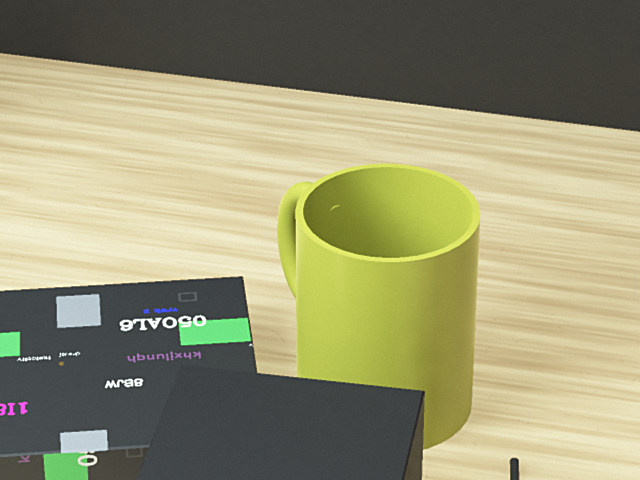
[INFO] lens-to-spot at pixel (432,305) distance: 99.0 cm
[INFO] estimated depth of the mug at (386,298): 98.3 cm
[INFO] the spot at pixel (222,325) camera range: 106.1 cm
